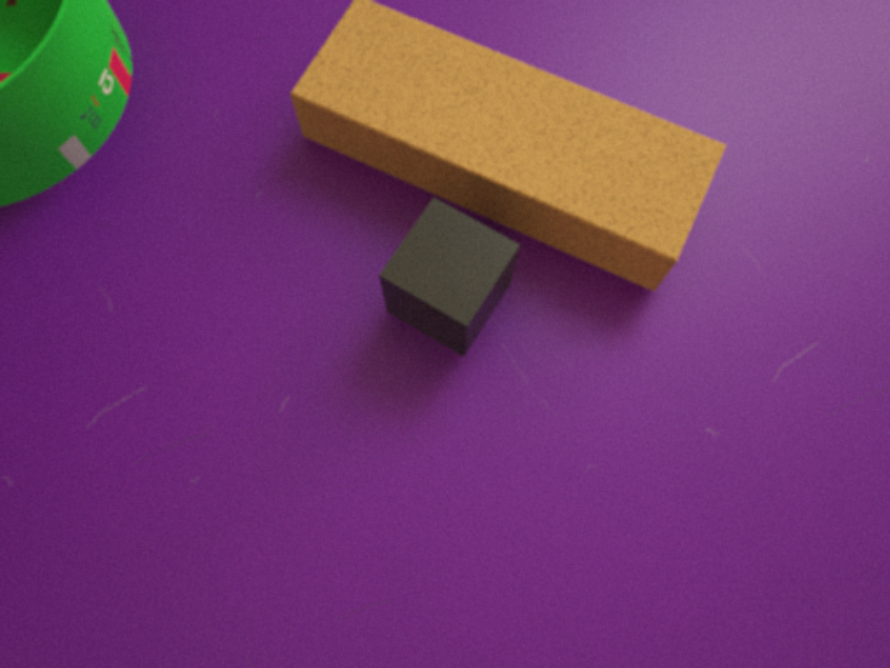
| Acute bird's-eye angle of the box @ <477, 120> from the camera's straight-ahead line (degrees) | 64 |
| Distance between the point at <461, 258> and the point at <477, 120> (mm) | 64 |
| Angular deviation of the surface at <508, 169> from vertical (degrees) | 90 |
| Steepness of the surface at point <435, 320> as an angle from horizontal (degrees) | 90 |
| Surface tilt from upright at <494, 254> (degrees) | 90 |
